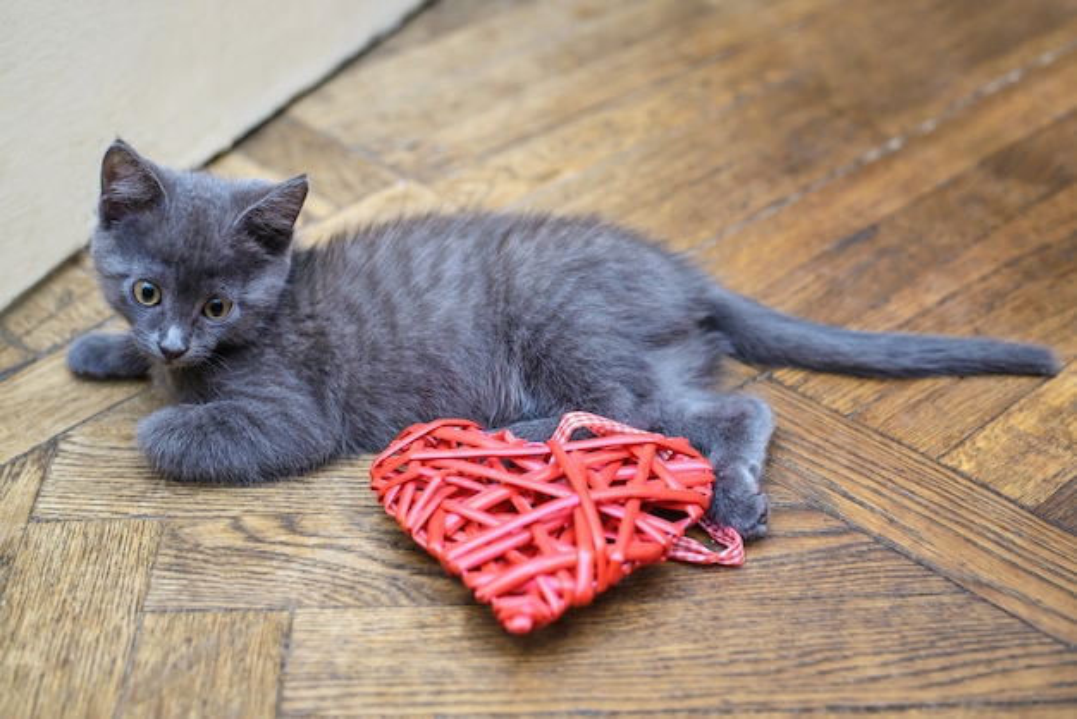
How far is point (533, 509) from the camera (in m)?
0.670
